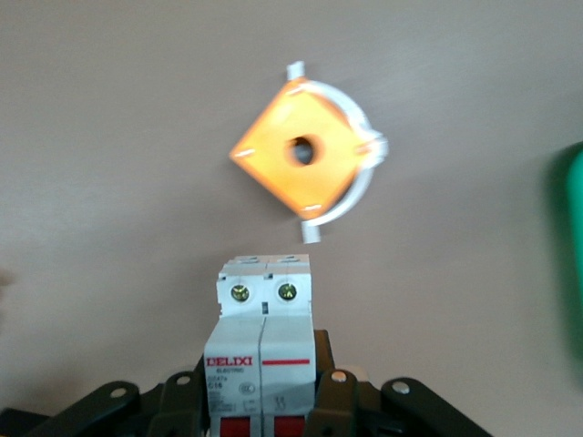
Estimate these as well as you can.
(1) Out of the spot at [139, 252] and the white-grey circuit breaker at [260, 340], which one is the farther away?
Solution: spot at [139, 252]
(2) Kindly provide the distance between the spot at [182, 215] and the white-grey circuit breaker at [260, 340]. Report lengths in inches.
Solution: 9.2
(3) Depth of the spot at [182, 215] from the viewer, in inches?
Solution: 12.8
